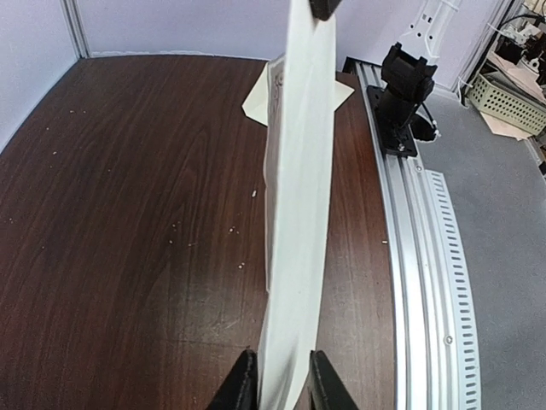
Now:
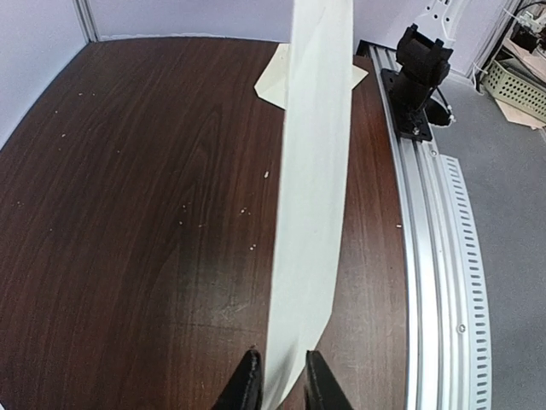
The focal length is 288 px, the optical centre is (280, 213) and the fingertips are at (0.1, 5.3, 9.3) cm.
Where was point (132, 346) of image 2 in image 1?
[125, 363]
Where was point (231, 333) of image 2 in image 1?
[222, 349]
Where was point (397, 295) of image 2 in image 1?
[383, 309]
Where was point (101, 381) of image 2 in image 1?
[95, 397]
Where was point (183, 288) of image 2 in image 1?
[174, 306]
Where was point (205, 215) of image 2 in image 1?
[194, 234]
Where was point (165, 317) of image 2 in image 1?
[157, 334]
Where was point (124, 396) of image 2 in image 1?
out of view
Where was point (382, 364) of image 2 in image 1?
[370, 376]
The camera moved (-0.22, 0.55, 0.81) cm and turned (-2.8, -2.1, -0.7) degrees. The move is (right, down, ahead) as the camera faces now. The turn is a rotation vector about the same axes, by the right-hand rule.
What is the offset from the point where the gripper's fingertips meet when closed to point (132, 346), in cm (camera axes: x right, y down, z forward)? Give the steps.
Same point in image 1: (125, 363)
Lens distortion: too large to triangulate
Depth ≈ 25.1 cm
Right of the camera ≈ -15.4 cm
Down from the camera ≈ 13.8 cm
Offset = (right, down, depth) - fingertips = (-15.4, 13.8, 25.1) - (0.1, 5.3, 9.3) = (-15.5, 8.5, 15.8) cm
Between the fingers? no
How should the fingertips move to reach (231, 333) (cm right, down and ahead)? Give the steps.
Same point in image 1: (222, 349)
Lens distortion: too large to triangulate
Depth ≈ 27.2 cm
Right of the camera ≈ -5.0 cm
Down from the camera ≈ 12.1 cm
Offset = (right, down, depth) - fingertips = (-5.0, 12.1, 27.2) - (0.1, 5.3, 9.3) = (-5.1, 6.8, 17.9) cm
Between the fingers? no
